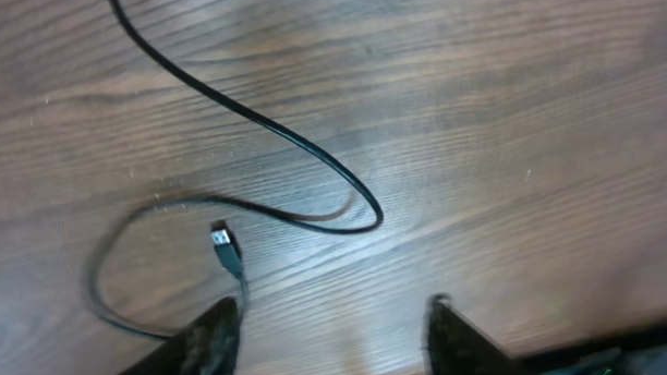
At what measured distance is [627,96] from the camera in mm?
261

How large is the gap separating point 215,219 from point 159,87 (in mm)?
102

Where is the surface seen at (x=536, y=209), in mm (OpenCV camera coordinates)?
(174, 19, 299)

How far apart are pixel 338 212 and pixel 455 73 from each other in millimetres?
132

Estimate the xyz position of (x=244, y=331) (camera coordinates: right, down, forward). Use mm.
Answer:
(-83, 135, 329)

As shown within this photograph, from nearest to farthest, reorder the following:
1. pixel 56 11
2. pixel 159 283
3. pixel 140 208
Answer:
pixel 56 11 → pixel 140 208 → pixel 159 283

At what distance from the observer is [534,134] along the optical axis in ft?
0.88

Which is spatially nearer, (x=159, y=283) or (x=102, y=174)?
(x=102, y=174)

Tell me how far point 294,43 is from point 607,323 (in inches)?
16.82

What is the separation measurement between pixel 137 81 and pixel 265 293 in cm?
19.4

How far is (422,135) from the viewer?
0.26 m

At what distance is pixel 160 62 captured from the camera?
0.727 feet

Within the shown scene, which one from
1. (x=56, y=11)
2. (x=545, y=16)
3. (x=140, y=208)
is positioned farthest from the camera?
(x=140, y=208)

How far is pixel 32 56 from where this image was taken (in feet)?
0.70

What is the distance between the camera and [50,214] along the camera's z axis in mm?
259

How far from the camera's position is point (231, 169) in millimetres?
257

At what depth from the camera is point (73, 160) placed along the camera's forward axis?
243 millimetres

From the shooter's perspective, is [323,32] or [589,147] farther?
[589,147]

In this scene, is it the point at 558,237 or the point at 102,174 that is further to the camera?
the point at 558,237

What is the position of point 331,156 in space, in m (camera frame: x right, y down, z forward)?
(-0.001, -0.023, 0.260)

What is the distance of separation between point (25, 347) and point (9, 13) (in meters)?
0.28

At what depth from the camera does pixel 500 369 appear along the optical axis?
0.196 ft

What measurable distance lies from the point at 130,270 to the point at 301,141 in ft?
0.58
